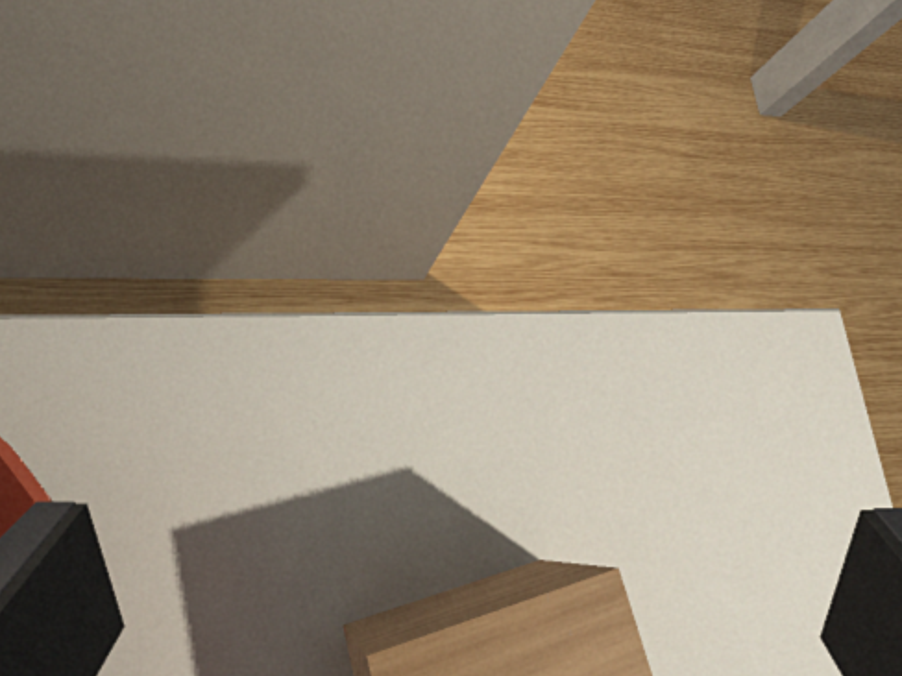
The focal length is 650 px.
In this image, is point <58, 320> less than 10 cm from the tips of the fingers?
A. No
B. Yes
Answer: A
